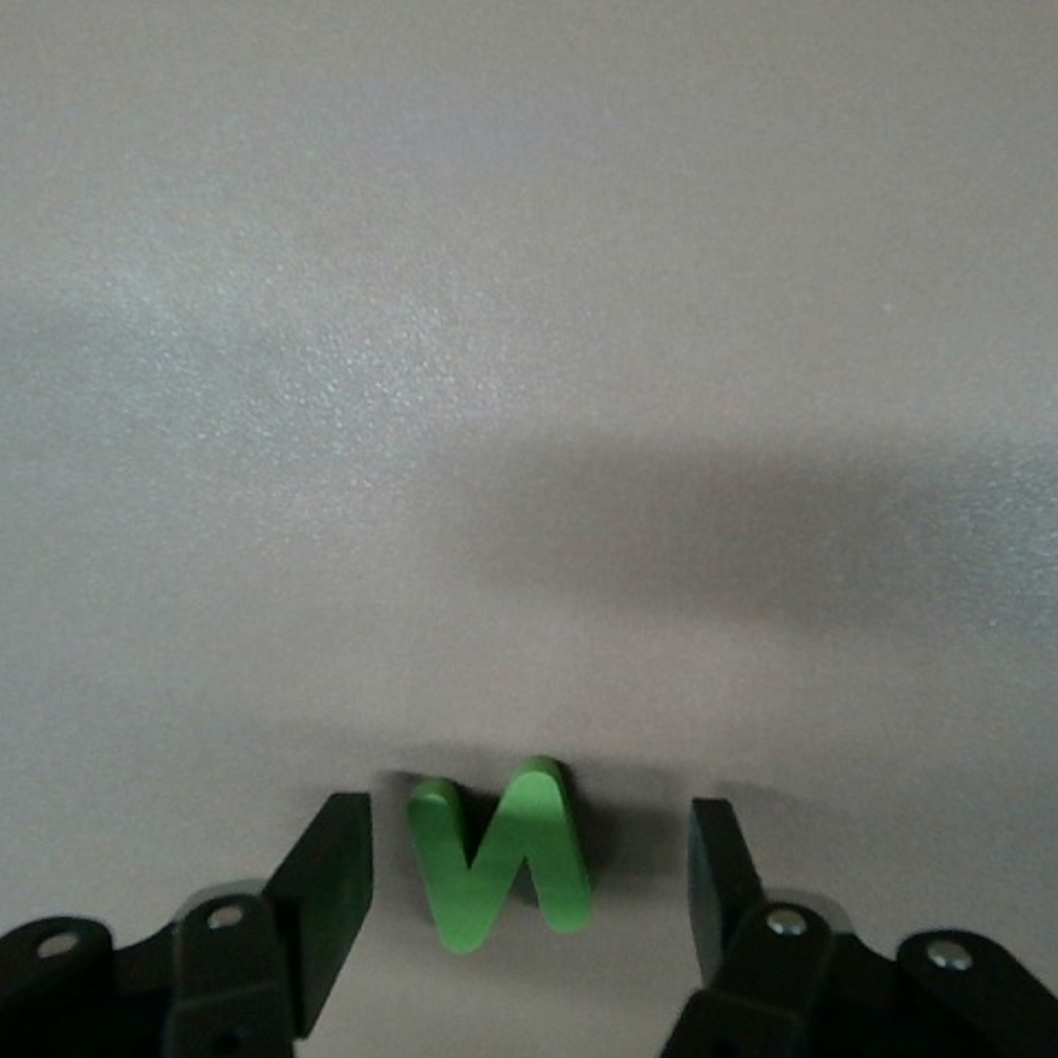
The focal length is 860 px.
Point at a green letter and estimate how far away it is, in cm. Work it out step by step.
Location: (503, 854)
Endpoints: (422, 871), (579, 839)
Span in the image = sqrt((579 - 422)^2 + (871 - 839)^2) = 160 px
Real span ≈ 3.0 cm
Distance = focal length * real span / span in the image = 860 * 3.0 / 160 = 16.1 cm
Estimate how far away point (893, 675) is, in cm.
15.8
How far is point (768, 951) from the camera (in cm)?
10.7
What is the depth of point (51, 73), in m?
0.155
